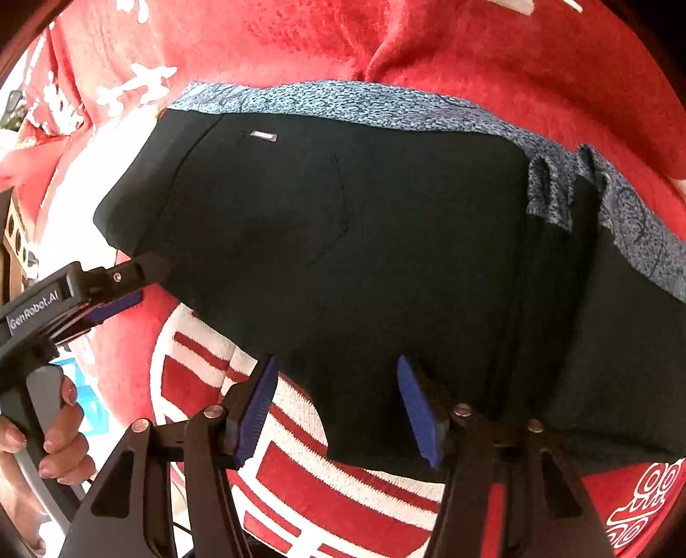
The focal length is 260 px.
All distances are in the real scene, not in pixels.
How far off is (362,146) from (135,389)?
315mm

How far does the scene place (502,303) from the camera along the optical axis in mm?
120

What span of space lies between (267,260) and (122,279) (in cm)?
10.4

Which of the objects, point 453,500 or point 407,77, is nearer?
point 453,500

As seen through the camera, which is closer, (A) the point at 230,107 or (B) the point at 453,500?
(B) the point at 453,500

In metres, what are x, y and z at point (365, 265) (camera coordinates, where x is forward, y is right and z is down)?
(0.151, 0.015, -0.011)

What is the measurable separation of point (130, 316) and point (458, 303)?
0.302 meters

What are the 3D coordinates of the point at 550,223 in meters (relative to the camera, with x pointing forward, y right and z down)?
(0.108, 0.115, -0.033)

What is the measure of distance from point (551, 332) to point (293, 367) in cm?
14.4

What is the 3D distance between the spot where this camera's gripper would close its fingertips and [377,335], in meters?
0.024

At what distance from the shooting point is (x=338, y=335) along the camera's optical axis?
0.484 ft

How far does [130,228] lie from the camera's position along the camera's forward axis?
18.5 centimetres

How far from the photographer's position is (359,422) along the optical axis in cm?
13.0

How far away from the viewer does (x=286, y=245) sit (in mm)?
167

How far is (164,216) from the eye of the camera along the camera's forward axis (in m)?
0.180

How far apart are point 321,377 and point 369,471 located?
7.5 centimetres

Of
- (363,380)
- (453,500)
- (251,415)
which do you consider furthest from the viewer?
(363,380)

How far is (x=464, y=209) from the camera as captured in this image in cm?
13.3

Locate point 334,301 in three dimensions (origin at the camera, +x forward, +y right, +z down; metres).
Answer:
(0.153, -0.003, 0.009)

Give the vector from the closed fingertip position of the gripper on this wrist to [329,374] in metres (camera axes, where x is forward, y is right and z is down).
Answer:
(0.014, -0.006, 0.013)

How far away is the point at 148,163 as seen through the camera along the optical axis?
0.639 feet

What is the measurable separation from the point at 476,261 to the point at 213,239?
17.1 centimetres

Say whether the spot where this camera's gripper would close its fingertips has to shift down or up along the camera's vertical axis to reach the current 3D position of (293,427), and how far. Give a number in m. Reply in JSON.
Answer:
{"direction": "down", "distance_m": 0.059}

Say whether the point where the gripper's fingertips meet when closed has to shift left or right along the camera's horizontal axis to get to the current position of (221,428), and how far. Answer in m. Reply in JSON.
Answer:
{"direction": "left", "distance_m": 0.038}

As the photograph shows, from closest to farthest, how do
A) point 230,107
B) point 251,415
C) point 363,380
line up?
point 251,415, point 363,380, point 230,107

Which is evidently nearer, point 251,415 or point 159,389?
point 251,415

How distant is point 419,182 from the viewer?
0.146 m
